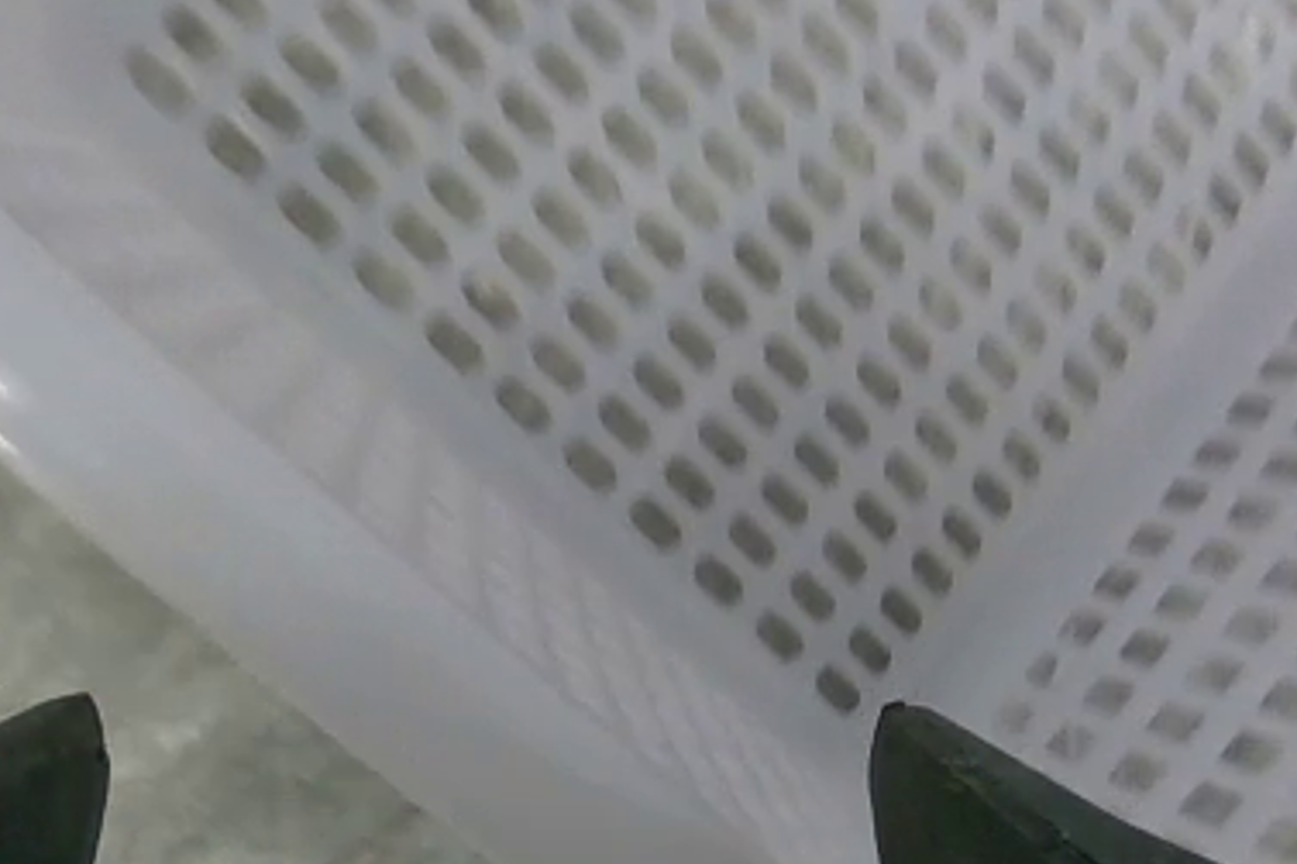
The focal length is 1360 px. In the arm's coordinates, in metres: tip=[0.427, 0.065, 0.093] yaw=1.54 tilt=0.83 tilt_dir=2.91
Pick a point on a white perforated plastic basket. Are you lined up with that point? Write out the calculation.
White perforated plastic basket: pixel (676, 259)
Spot straight below the gripper: (395, 645)
Error right in the picture ≈ 0.050 m
Error up in the picture ≈ 0.068 m
Picture right, in the arm's axes = (cos(yaw), sin(yaw)) = (cos(1.54), sin(1.54)) = (0.031, 1.000)
Picture up, in the arm's axes = (-sin(yaw), cos(yaw)) = (-1.000, 0.031)
Move = error right × picture right + error up × picture up = 0.050 × (0.031, 1.000) + 0.068 × (-1.000, 0.031) = (-0.066, 0.052) m
New position = tip + move = (0.427, 0.065) + (-0.066, 0.052) = (0.361, 0.117) m
Distance to move = √((-0.066)² + 0.052²) = 0.084 m
Lined up (within 0.02 m)? 0.084 ≥ 0.02, so no
